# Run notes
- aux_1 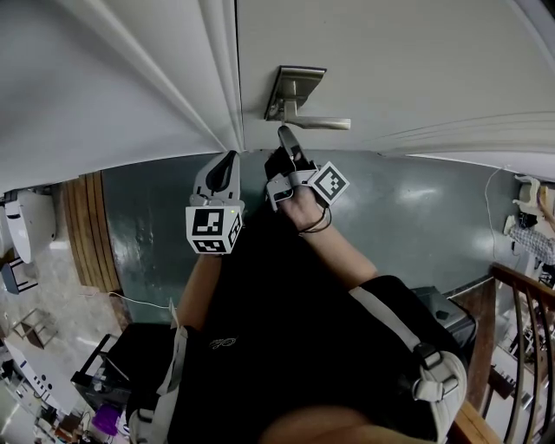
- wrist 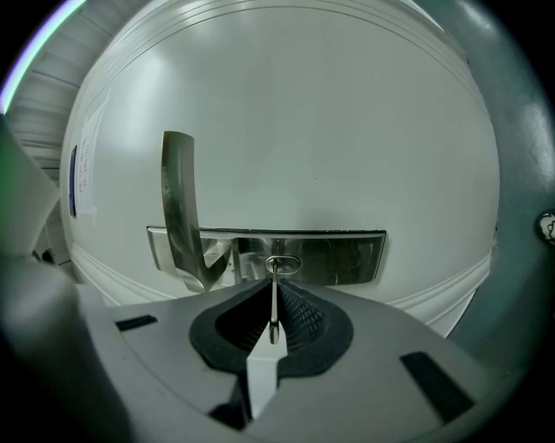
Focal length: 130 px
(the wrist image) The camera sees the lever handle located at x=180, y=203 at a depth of 0.079 m.
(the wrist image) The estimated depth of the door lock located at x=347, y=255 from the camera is 0.137 m.
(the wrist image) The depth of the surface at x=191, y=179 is 0.086 m.
